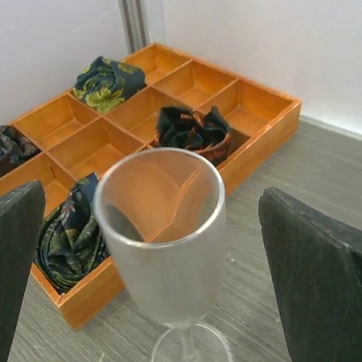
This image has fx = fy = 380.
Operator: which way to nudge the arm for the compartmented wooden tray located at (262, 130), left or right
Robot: right
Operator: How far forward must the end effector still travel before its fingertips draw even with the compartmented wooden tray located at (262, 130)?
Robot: approx. 201 millimetres
